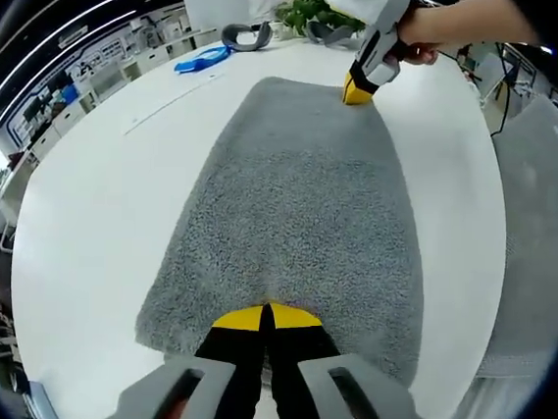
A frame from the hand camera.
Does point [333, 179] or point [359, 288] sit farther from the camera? Point [333, 179]
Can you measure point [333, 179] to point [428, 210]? 9.5 centimeters
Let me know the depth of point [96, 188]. 21.5 centimeters
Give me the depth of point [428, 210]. 15.5 centimeters
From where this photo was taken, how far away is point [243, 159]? 18.5 centimeters
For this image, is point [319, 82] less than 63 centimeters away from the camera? Yes
